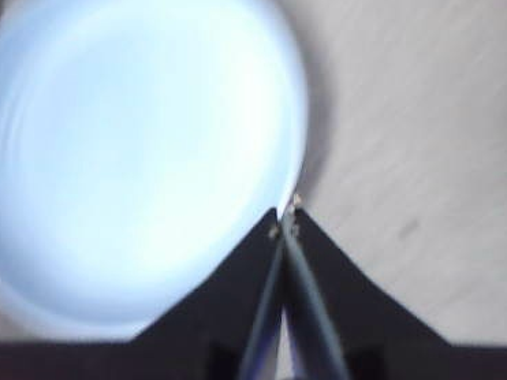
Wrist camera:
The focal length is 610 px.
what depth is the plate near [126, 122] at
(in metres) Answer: 0.337
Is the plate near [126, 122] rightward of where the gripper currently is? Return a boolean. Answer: False
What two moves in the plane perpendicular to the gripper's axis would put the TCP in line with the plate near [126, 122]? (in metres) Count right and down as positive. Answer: -0.088, 0.059
